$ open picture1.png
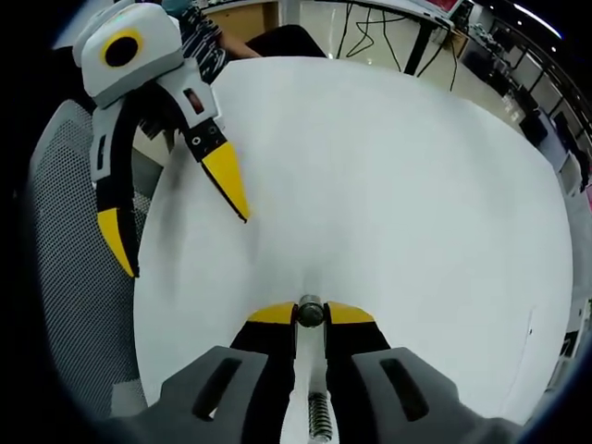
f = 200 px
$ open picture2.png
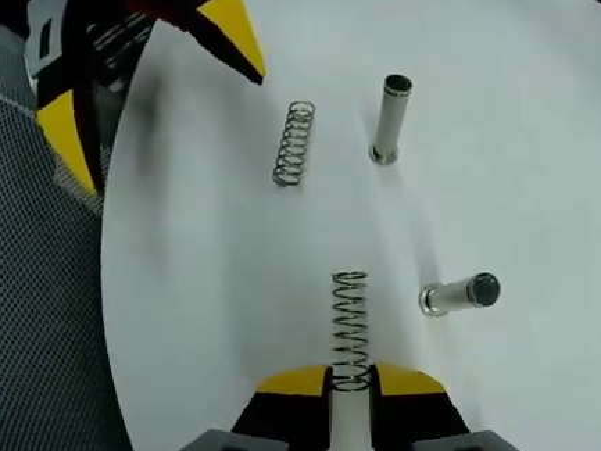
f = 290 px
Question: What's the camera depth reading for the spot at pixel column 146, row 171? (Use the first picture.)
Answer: 18 cm

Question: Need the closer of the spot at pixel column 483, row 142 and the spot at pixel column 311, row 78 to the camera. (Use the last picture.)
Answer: the spot at pixel column 483, row 142

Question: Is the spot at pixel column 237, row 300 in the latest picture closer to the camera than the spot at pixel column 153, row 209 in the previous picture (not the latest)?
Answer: yes

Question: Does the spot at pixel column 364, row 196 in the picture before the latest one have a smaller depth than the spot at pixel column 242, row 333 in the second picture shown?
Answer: no

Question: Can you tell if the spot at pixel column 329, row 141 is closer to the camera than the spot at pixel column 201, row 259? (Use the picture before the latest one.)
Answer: no

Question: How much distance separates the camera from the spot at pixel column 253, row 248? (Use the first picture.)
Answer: 16 cm

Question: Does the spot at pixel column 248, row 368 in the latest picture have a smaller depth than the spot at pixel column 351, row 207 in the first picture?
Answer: yes

